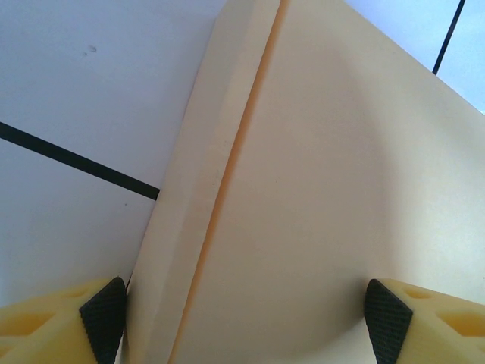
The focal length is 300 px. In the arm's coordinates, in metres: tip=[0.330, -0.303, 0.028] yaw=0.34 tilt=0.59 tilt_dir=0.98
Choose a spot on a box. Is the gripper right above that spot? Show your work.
Box: at (318, 189)
Where the gripper would land: (245, 292)
Error right in the image ≈ 0.013 m
Error up in the image ≈ 0.034 m
Image right, in the arm's axes = (cos(yaw), sin(yaw)) = (cos(0.34), sin(0.34)) = (0.943, 0.333)
Image up, in the arm's axes = (-sin(yaw), cos(yaw)) = (-0.333, 0.943)
Move = error right × image right + error up × image up = 0.013 × (0.943, 0.333) + 0.034 × (-0.333, 0.943) = (0.001, 0.036) m
New position = tip + move = (0.330, -0.303) + (0.001, 0.036) = (0.331, -0.267) m
Distance to move = √(0.001² + 0.036²) = 0.036 m
Lined up (within 0.02 m)? 0.036 ≥ 0.02, so no
